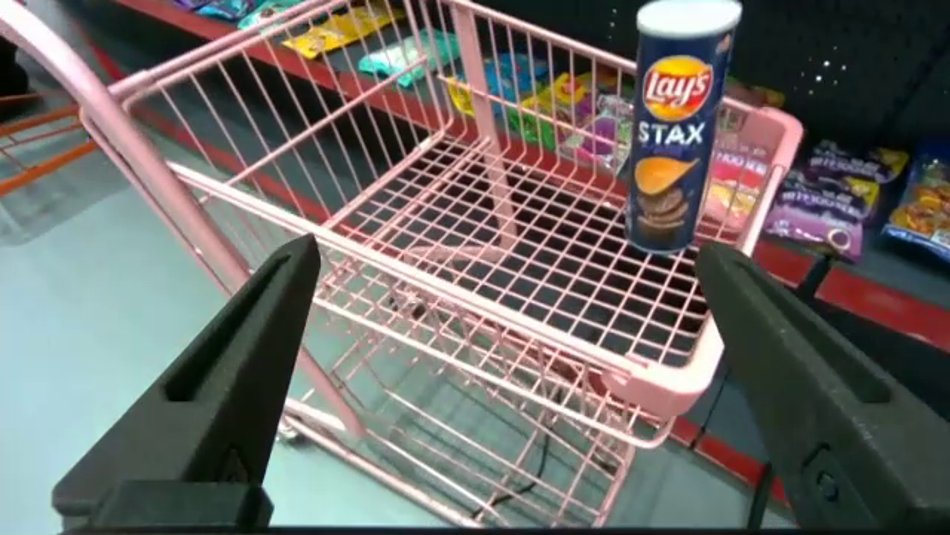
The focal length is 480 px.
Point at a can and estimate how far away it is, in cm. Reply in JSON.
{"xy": [688, 27], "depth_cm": 32.7}
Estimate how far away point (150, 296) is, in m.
1.227
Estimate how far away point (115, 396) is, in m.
1.065
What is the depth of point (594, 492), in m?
0.890
